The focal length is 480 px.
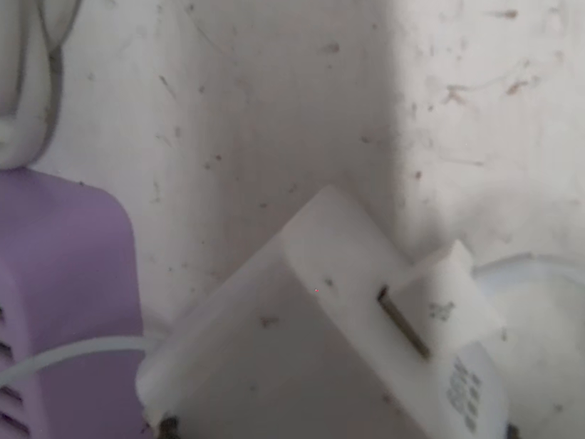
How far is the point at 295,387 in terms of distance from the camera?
8.2cm

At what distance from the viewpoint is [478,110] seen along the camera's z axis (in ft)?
0.253

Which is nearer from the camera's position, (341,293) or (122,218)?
(341,293)

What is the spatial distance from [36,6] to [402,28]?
3.06 inches

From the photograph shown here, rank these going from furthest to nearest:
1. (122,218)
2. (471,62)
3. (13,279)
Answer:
(122,218) → (13,279) → (471,62)

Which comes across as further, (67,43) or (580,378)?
(67,43)

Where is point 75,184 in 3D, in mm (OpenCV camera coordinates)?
(-56, -9, 128)

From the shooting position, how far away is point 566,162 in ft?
0.243

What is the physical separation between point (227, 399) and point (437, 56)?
0.066m

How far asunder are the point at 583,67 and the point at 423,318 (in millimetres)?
44

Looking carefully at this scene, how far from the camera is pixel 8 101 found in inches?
4.42

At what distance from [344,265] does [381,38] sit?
37 millimetres

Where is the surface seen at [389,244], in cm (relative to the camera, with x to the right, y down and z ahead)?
(1.9, 0.4, 9.2)

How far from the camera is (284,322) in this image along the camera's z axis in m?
0.078

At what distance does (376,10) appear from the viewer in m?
0.078

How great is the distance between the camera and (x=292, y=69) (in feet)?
0.293

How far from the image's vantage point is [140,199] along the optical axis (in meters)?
0.122

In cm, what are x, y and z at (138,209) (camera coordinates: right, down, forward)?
(-3.8, -0.3, 12.3)

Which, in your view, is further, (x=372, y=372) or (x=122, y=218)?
(x=122, y=218)

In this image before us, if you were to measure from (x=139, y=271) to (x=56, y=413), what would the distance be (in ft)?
0.116

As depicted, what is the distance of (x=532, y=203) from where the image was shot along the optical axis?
79mm

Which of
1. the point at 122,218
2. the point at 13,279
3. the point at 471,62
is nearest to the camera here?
the point at 471,62

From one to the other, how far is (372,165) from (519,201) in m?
0.026
